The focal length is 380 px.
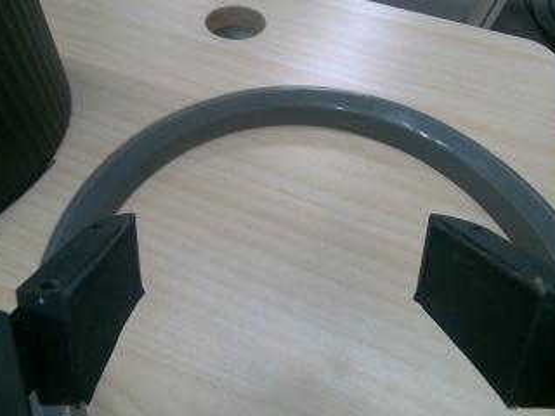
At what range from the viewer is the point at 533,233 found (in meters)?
0.201

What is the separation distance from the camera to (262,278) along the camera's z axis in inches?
7.38

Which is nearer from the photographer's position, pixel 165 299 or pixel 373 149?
pixel 165 299

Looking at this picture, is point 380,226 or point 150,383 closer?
point 150,383

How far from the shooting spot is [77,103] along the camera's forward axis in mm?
240

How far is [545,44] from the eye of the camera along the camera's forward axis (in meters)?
1.488

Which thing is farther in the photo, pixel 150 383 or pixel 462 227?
pixel 150 383

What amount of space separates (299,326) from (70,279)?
0.422 ft

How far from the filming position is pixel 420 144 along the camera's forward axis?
9.24 inches

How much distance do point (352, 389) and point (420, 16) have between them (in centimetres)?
30.8

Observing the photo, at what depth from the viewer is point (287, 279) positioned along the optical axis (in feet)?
0.617

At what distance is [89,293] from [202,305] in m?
0.112

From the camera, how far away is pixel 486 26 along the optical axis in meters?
1.387

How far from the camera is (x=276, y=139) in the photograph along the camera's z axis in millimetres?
238

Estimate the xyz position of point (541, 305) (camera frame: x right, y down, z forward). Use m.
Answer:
(0.045, 0.017, 0.069)

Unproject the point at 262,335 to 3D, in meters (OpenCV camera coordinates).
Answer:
(-0.007, 0.058, 0.172)

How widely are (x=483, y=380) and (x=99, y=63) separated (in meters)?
0.298
